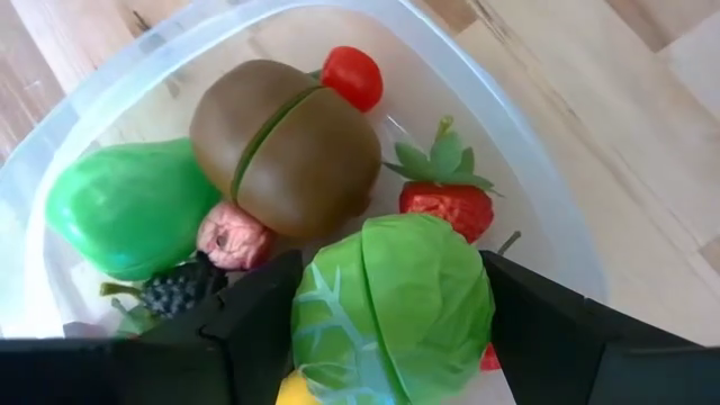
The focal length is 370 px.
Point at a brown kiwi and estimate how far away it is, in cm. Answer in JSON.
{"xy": [286, 146], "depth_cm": 10.8}
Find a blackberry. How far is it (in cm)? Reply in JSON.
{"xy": [179, 289], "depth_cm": 11.8}
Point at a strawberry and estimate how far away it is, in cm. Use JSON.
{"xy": [451, 203], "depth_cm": 12.0}
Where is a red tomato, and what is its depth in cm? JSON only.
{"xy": [351, 77], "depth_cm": 13.0}
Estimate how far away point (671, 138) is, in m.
0.139
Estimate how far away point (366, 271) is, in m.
0.083
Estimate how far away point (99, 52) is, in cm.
17.5
